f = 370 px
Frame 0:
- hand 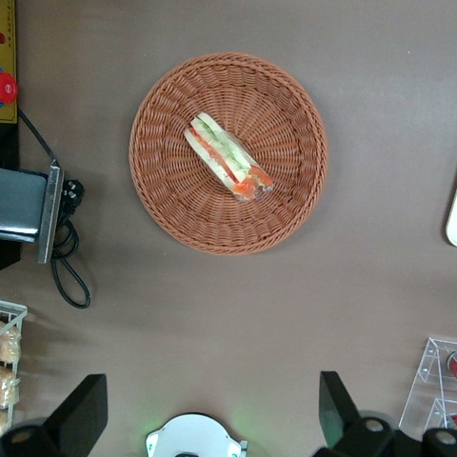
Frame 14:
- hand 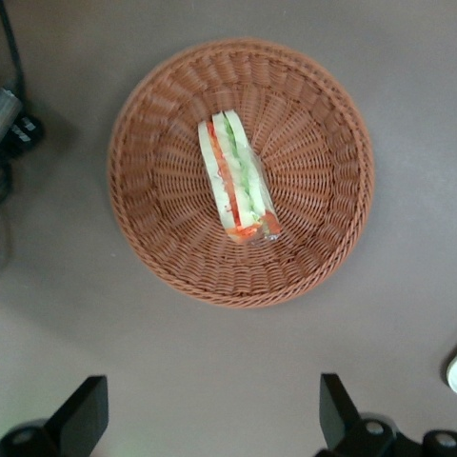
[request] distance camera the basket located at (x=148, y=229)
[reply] 0.443 m
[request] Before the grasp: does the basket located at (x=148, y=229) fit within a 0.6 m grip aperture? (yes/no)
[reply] yes
